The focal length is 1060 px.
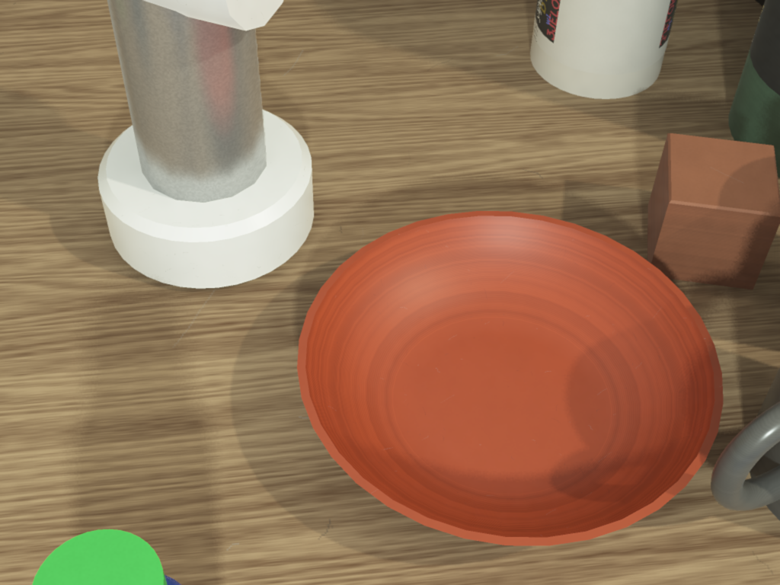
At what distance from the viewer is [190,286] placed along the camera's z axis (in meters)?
0.438

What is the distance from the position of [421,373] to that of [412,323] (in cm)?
2.3

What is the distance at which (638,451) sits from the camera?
0.381 meters

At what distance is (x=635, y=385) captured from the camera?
1.323ft

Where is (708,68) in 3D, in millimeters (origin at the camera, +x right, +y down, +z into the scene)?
(167, -118, 556)

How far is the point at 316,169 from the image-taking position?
49.6 centimetres

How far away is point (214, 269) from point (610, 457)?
173 mm

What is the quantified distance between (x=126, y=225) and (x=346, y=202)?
0.104 m

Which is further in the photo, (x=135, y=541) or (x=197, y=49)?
(x=197, y=49)

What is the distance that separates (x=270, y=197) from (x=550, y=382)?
0.135 m

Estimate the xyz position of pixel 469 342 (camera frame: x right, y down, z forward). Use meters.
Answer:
(0.032, 0.020, 0.422)

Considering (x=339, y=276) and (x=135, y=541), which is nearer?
(x=135, y=541)

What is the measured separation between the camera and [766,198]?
0.423 metres

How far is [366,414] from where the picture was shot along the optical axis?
1.281 ft

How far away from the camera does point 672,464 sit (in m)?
0.364

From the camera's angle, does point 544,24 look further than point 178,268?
Yes

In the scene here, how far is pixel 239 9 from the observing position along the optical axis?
1.151ft

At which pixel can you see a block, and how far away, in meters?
(713,210), 0.420 meters
